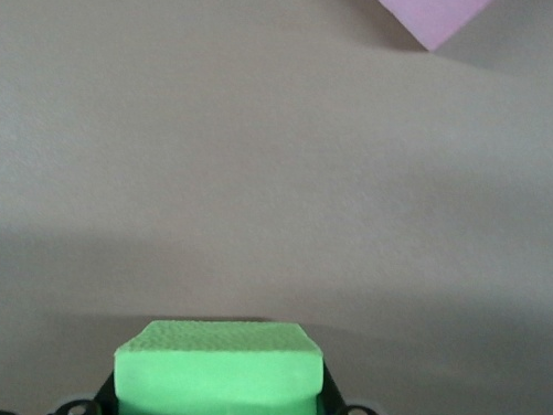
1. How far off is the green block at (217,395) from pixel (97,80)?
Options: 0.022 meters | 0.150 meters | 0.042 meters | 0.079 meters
0.150 meters
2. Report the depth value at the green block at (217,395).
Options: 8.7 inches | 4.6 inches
4.6 inches
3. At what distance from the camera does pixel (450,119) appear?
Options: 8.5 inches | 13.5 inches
8.5 inches
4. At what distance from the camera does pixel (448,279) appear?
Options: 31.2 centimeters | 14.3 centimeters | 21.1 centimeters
21.1 centimeters
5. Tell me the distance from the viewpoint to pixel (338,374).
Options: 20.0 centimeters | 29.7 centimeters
20.0 centimeters
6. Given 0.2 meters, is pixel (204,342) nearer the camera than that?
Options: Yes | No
Yes
